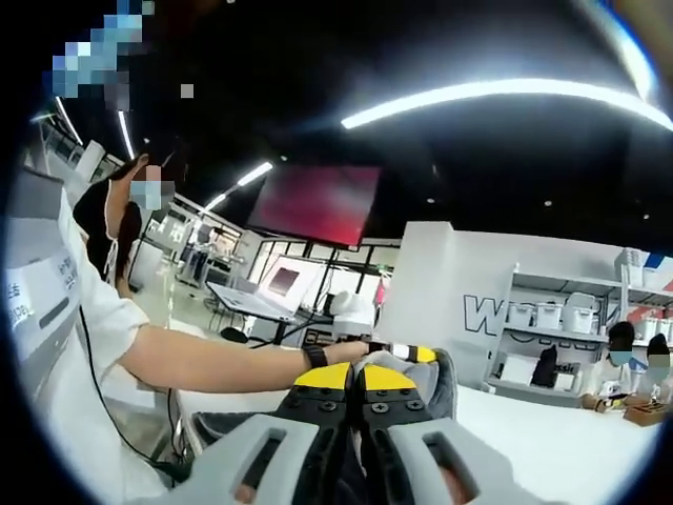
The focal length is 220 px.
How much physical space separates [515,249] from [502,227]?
39.5cm

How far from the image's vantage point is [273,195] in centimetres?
97.6

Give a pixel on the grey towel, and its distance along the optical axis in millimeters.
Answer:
[436,385], 317 millimeters

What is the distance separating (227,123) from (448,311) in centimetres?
415.5

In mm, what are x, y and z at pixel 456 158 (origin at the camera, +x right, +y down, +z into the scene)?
(1203, -1179, 2086)

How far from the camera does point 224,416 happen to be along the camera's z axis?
21.9 cm

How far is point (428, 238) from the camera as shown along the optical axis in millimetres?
3024

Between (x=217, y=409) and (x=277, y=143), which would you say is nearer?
(x=217, y=409)

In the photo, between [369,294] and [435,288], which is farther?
[369,294]

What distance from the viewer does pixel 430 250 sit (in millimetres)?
2943

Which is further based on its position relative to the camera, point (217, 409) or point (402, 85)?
point (402, 85)

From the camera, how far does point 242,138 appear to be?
2770mm

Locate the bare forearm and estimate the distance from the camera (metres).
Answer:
(210,370), 0.198 metres

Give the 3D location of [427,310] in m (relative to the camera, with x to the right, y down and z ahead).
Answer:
(0.997, 0.614, 2.689)

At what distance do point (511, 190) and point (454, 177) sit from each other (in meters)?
0.76

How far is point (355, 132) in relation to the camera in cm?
227.9

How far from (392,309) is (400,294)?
0.24 metres

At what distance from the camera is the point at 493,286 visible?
2.42 meters

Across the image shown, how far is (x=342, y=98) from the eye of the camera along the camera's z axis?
1862 mm
